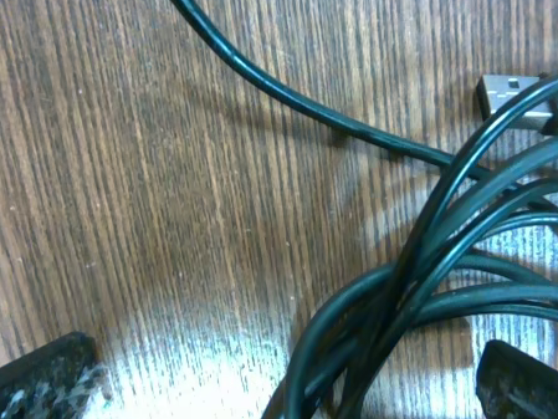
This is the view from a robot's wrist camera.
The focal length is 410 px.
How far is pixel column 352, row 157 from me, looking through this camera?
93 millimetres from the camera.
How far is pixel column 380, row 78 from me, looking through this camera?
90 millimetres from the camera.
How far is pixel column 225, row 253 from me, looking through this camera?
97 millimetres from the camera.
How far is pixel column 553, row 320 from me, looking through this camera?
91 millimetres from the camera.
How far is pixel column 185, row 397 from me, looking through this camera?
103 millimetres from the camera.
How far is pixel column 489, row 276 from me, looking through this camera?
98 millimetres from the camera.
